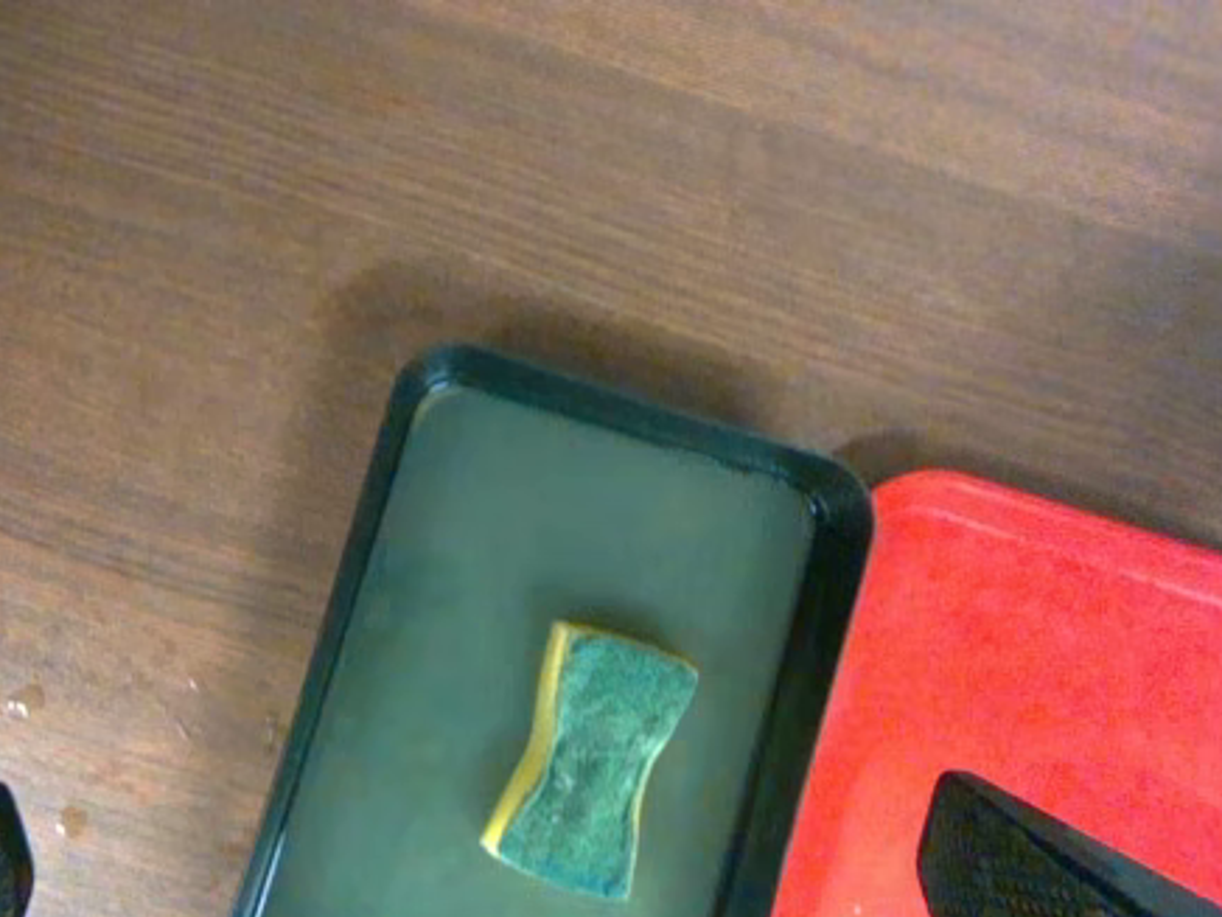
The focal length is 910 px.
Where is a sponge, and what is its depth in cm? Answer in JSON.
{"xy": [612, 696], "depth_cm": 34.4}
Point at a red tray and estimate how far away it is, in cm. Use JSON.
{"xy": [1091, 663], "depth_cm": 38.2}
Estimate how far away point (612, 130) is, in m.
0.393
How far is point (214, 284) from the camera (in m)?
0.376
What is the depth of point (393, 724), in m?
0.361
